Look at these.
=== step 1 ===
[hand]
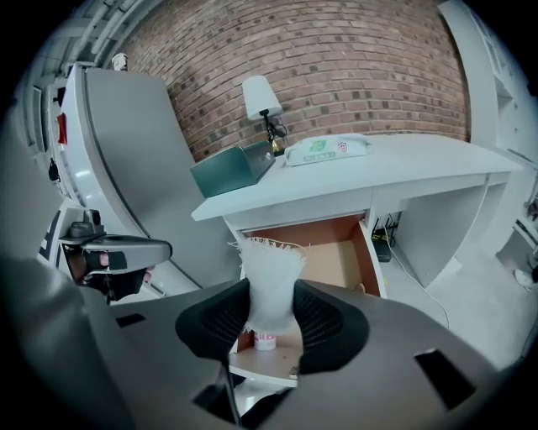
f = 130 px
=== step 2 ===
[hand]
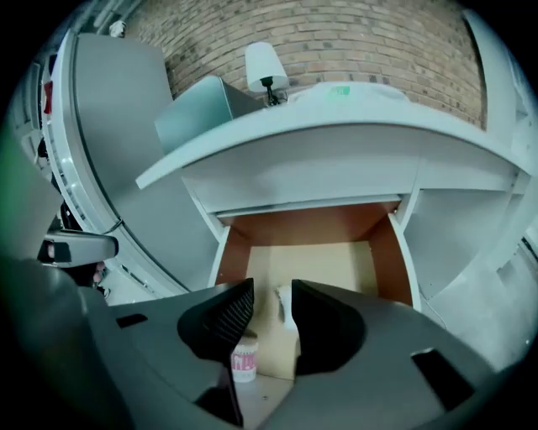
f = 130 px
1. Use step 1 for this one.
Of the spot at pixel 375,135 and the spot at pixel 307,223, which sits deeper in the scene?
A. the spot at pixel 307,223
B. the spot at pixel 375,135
B
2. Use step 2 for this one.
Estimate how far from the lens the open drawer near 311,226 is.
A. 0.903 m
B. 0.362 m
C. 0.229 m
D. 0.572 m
C
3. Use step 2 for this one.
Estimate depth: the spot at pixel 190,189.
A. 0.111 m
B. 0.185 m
B
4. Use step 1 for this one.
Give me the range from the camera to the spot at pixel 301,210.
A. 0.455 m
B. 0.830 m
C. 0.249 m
C
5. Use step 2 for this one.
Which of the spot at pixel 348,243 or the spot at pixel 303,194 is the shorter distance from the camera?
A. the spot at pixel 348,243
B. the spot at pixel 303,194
B
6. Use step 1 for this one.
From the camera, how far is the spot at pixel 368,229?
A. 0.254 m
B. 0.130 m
A
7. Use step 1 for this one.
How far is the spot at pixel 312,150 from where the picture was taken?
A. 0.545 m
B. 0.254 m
B
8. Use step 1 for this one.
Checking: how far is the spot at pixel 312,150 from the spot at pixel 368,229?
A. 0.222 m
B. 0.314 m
A
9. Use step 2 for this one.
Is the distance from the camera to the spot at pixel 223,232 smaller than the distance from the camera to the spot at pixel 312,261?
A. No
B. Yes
B
